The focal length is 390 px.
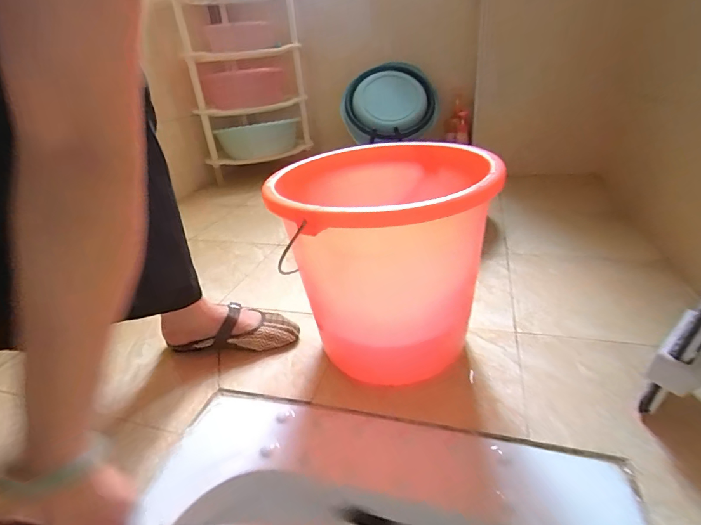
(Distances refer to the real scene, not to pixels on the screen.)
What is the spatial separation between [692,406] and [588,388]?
0.12 metres

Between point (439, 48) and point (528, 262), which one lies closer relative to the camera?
point (528, 262)

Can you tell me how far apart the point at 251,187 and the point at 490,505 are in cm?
148.6

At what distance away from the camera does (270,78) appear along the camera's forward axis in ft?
5.34

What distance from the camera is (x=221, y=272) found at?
1008mm

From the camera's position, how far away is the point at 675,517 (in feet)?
1.31

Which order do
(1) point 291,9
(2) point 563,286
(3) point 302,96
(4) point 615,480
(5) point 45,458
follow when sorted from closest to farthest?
(5) point 45,458, (4) point 615,480, (2) point 563,286, (1) point 291,9, (3) point 302,96

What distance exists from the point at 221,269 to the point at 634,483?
912 mm

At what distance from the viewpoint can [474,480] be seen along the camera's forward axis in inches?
18.24

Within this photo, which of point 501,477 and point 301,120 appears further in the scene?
point 301,120

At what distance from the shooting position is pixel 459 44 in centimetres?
151.6

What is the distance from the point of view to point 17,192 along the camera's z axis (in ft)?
0.86

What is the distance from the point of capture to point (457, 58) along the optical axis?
1534 mm

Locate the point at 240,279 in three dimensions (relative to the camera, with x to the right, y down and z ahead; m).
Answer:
(-0.265, 0.040, 0.934)

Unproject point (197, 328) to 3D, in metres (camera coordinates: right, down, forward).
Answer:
(-0.262, 0.112, 0.663)

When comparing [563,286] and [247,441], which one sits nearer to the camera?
[247,441]

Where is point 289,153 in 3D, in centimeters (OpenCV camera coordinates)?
(-26.9, -48.1, 170.5)

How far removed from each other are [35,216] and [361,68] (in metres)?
1.79

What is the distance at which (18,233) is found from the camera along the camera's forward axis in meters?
0.27

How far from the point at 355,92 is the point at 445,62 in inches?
16.60

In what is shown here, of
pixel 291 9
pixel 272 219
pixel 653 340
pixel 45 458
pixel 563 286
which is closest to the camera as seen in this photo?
pixel 45 458

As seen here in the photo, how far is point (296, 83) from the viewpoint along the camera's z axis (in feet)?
5.32

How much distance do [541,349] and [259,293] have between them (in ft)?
1.92
